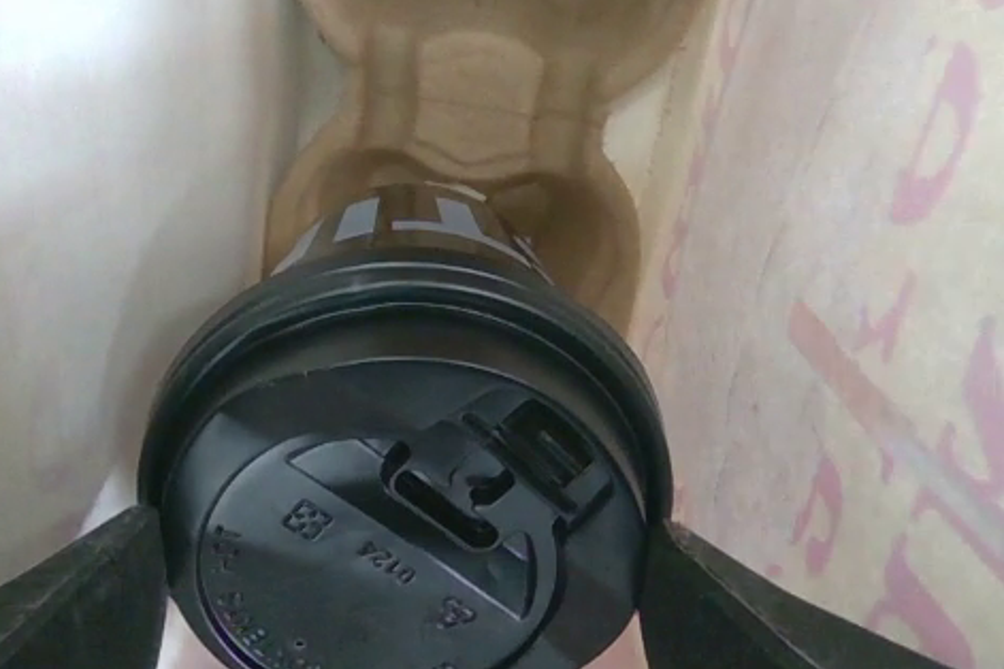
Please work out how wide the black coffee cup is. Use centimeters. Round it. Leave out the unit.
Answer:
8
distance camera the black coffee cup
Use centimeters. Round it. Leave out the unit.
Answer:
13
